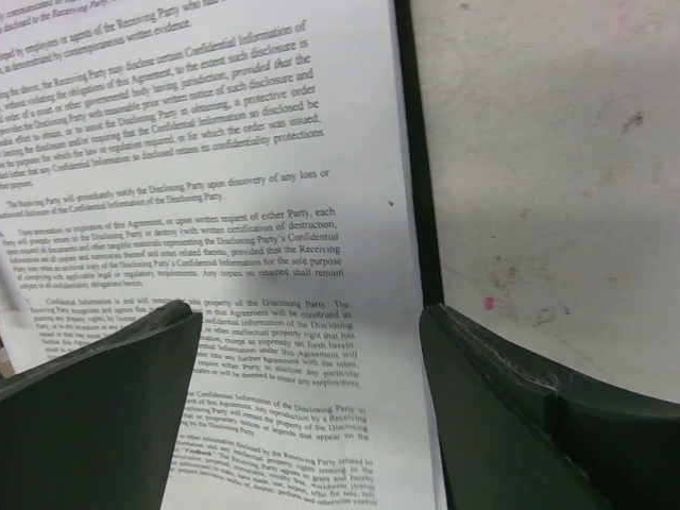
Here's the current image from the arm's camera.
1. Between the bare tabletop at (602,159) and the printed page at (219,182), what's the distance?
Roughly 0.131 m.
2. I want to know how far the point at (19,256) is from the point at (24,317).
Roughly 0.033 m.
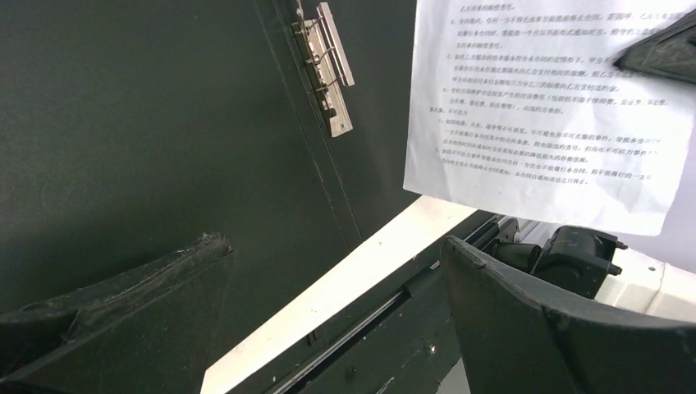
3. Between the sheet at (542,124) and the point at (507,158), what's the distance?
Roughly 0.033 m.
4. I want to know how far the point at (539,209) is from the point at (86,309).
Roughly 0.285 m.
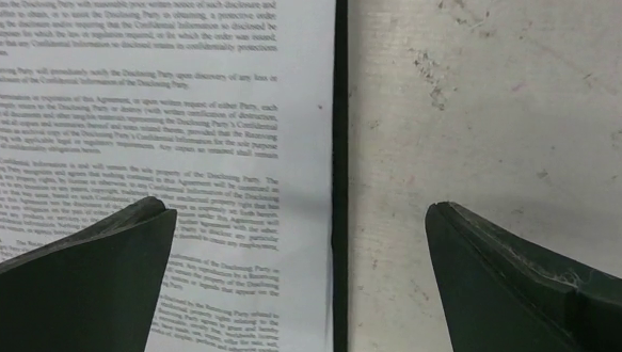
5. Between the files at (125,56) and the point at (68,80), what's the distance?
Roughly 0.036 m.
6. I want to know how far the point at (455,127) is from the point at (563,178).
Roughly 0.053 m.
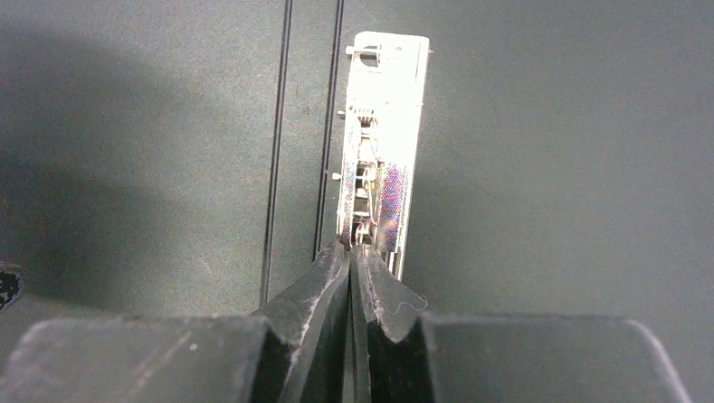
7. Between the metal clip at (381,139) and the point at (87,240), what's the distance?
Roughly 0.126 m.
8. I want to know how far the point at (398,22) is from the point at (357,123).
Roughly 0.043 m.
